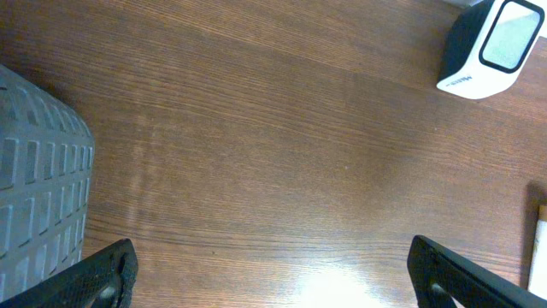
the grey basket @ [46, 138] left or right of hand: Left.
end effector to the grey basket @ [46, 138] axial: 0.102 m.
